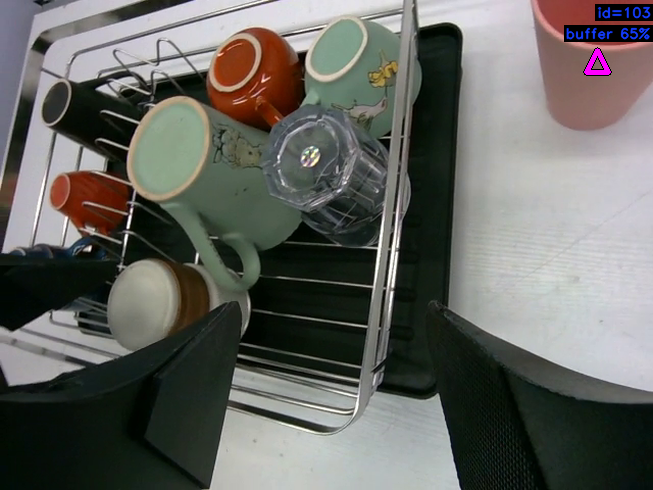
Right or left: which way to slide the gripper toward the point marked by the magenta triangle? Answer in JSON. {"value": "right"}
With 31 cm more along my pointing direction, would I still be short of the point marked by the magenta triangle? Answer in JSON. {"value": false}
